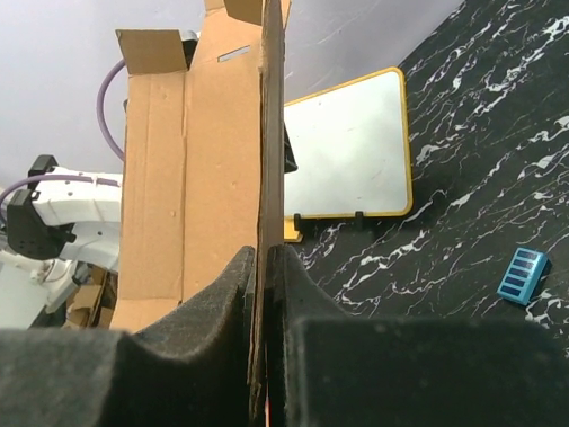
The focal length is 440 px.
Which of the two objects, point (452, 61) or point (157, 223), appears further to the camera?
point (452, 61)

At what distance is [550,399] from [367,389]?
13 mm

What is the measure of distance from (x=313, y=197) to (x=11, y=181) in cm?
61.9

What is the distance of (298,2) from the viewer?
800 mm

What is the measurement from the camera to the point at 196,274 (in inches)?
11.97

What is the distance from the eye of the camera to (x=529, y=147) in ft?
1.830

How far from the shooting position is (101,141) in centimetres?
88.2

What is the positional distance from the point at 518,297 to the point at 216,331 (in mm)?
466

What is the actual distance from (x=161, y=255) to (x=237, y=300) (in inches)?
9.08

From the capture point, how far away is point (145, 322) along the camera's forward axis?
308mm

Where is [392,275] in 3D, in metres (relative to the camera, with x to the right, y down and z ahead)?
(0.150, 0.086, 0.614)

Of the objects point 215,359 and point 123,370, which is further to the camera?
point 215,359

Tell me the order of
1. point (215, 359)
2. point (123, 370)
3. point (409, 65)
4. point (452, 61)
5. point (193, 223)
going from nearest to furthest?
point (123, 370)
point (215, 359)
point (193, 223)
point (452, 61)
point (409, 65)

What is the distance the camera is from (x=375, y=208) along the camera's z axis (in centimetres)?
66.0

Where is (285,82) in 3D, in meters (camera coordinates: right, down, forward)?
(0.002, -0.262, 0.884)

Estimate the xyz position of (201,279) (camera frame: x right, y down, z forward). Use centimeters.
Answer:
(-5.6, 4.5, 30.2)

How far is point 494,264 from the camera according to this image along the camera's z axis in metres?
0.513

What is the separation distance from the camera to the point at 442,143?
675mm

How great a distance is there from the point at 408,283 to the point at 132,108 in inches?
16.19

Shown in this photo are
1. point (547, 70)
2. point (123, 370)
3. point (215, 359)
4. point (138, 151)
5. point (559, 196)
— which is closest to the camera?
point (123, 370)

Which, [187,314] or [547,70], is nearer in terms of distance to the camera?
[187,314]

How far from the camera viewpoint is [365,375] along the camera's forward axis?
0.110 feet

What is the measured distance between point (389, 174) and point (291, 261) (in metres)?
0.542
